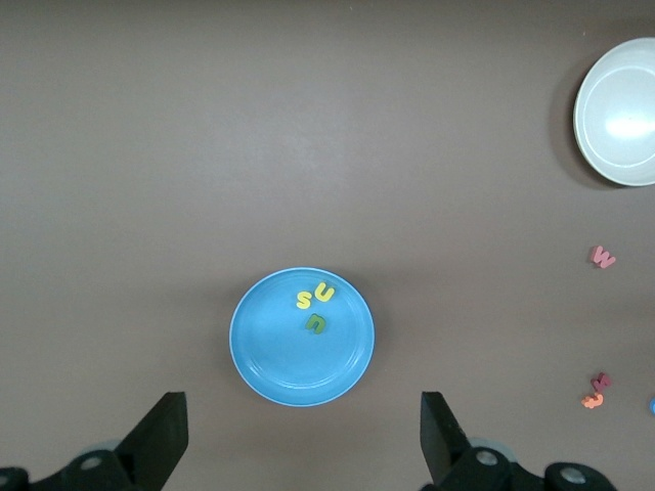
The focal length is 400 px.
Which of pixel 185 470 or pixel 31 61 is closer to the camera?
pixel 31 61

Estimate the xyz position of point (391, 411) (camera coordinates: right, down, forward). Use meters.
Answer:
(0.091, 0.242, 0.592)

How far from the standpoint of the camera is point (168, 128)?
519 mm

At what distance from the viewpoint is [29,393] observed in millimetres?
547

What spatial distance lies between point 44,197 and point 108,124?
0.130m

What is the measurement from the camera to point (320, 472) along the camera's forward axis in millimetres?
595

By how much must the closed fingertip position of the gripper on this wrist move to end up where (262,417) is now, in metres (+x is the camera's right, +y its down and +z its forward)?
(-0.089, 0.183, 0.413)

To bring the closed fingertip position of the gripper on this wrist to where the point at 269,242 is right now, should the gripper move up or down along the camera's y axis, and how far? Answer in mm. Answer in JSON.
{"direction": "up", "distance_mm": 72}

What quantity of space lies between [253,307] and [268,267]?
0.059 meters

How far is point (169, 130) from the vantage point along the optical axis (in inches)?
20.44

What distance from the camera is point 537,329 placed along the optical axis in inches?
23.34

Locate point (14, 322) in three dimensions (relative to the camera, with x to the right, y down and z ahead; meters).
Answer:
(-0.429, 0.099, 0.534)

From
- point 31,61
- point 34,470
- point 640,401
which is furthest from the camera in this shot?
point 640,401

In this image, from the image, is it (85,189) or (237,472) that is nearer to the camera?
(85,189)

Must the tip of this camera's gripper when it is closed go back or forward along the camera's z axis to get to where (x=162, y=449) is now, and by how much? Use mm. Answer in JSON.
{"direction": "back", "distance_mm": 37}

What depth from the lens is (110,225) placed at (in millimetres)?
528

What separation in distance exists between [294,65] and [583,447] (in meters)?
0.723

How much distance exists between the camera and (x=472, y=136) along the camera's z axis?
0.550 metres

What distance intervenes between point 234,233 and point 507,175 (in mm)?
391

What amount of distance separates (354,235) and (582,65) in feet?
1.306

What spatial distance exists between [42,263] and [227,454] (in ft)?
1.222

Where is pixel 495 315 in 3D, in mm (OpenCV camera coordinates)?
(245, 97, 585)

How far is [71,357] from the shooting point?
1.791 feet

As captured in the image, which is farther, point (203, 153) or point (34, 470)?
point (34, 470)

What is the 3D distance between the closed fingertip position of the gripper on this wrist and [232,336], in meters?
0.394

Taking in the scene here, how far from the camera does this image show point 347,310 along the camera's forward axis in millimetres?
559

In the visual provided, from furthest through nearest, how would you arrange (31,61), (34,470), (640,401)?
1. (640,401)
2. (34,470)
3. (31,61)
